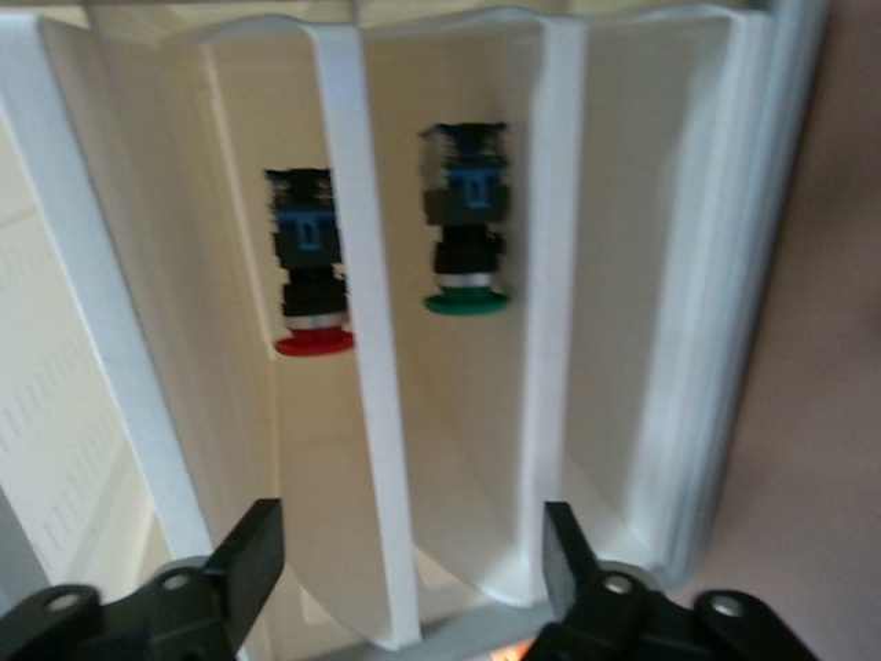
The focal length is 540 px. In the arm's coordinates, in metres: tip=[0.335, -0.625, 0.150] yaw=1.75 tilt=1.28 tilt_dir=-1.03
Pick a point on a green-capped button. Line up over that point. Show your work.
Green-capped button: pixel (468, 222)
Going straight down, the gripper lands at: (798, 437)
Gap right in the picture: about -0.086 m
Gap up in the picture: about 0.075 m
Picture right, in the arm's axes = (cos(yaw), sin(yaw)) = (cos(1.75), sin(1.75)) = (-0.178, 0.984)
Picture up, in the arm's axes = (-sin(yaw), cos(yaw)) = (-0.984, -0.178)
Move = gap right * picture right + gap up * picture up = -0.086 * (-0.178, 0.984) + 0.075 * (-0.984, -0.178) = (-0.058, -0.098) m
Goal = tip + move = (0.335, -0.625) + (-0.058, -0.098) = (0.277, -0.723) m
Distance to move = sqrt((-0.058)^2 + (-0.098)^2) = 0.114 m
Lined up to begin with (within 0.02 m)? 0.114 >= 0.02, so no
